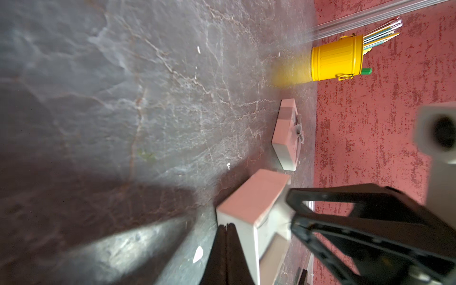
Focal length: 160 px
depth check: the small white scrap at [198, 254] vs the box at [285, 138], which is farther The box
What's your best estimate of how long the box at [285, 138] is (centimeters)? 9.7cm
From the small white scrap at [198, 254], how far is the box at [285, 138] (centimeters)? 15.8cm
